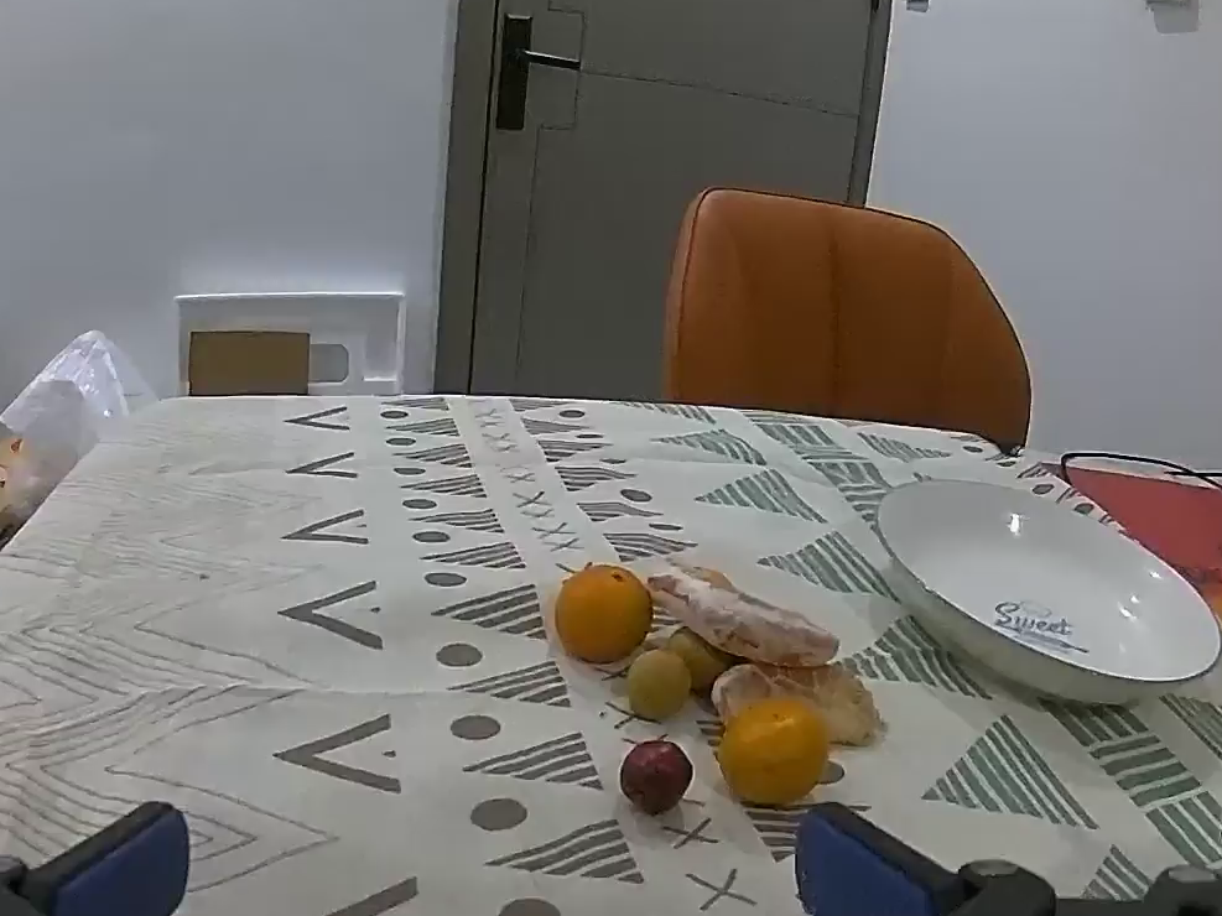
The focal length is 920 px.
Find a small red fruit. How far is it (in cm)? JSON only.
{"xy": [655, 775], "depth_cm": 30.2}
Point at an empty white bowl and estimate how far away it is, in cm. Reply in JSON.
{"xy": [940, 521], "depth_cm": 48.3}
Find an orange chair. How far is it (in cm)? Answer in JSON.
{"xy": [847, 317], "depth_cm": 94.7}
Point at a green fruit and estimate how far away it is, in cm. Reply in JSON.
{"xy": [658, 682], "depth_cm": 35.1}
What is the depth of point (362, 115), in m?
1.60
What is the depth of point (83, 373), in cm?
157.1
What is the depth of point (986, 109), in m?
1.31
